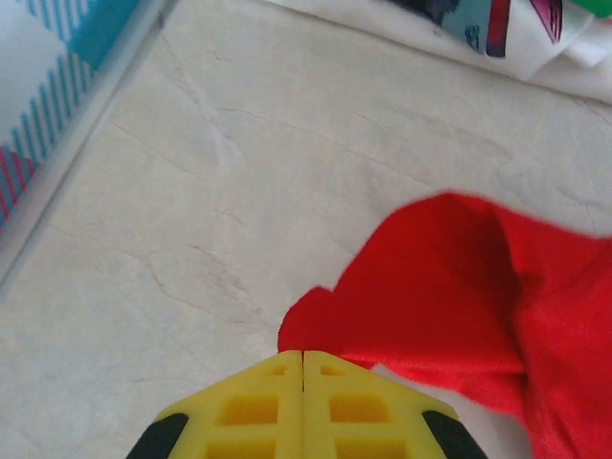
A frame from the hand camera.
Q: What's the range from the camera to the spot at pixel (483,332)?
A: approximately 163 millimetres
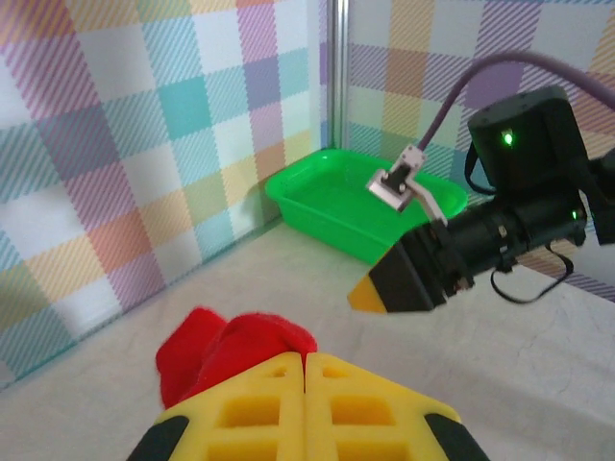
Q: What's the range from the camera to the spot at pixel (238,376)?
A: approximately 77 millimetres
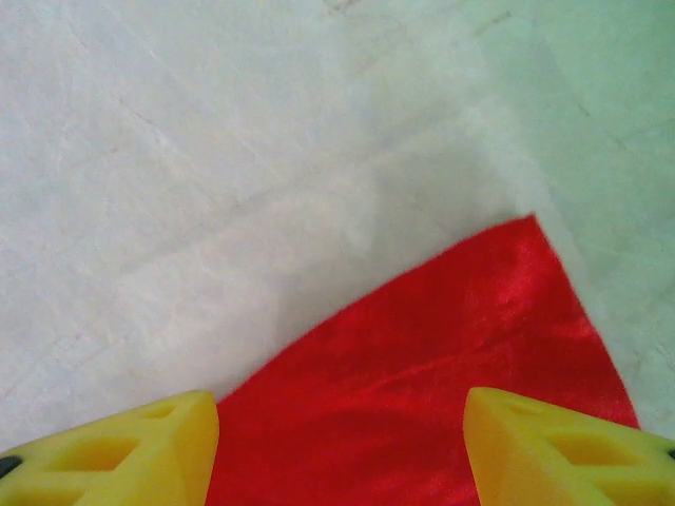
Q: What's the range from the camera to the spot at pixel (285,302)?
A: approximately 126 millimetres
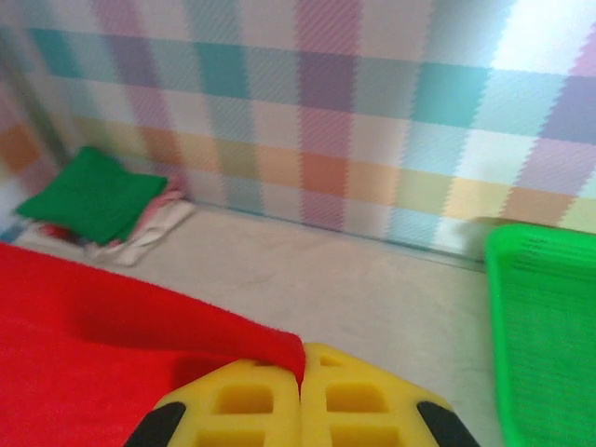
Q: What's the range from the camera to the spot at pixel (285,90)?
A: approximately 579 millimetres
